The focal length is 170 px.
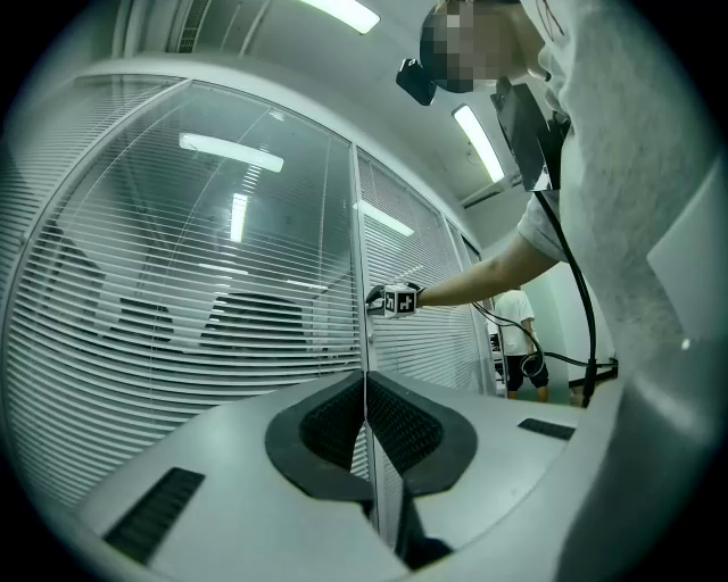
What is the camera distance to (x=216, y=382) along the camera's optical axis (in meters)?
0.29

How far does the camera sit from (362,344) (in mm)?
572

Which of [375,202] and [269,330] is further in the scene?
[375,202]

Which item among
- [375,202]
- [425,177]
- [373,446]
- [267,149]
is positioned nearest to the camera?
[373,446]

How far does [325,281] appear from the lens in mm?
575

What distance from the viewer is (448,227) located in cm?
154.6

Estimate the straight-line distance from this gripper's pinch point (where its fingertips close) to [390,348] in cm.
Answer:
55.2

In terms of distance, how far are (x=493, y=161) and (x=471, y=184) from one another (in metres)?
1.34

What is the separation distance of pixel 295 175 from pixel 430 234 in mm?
1017

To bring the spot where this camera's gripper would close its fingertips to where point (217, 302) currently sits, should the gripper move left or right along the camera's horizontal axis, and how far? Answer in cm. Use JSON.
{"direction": "left", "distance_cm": 37.2}

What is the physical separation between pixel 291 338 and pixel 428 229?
1.22m

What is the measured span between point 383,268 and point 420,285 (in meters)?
0.27

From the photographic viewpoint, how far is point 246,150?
0.49m

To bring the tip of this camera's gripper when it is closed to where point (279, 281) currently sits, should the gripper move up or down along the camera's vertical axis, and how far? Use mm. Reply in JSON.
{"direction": "up", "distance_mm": 81}

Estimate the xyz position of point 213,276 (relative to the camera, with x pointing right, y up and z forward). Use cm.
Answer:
(-38.7, 3.5, 35.6)

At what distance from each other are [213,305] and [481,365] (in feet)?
5.34

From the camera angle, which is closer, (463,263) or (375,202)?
(375,202)

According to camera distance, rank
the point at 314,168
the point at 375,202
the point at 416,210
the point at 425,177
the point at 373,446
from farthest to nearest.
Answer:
1. the point at 425,177
2. the point at 416,210
3. the point at 375,202
4. the point at 314,168
5. the point at 373,446

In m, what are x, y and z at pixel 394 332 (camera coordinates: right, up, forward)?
(0.118, -0.168, 0.669)

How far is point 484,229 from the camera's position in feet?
8.21

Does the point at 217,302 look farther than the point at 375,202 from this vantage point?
No

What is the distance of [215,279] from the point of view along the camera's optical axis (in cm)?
36.0

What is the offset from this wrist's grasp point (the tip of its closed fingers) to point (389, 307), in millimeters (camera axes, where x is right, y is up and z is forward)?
(63, 5, 375)

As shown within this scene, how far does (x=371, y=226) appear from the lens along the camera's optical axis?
80.3cm

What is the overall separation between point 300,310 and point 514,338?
7.805 ft

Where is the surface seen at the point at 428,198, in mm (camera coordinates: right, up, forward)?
(596, 867, 1445)

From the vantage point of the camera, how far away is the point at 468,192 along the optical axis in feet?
8.59
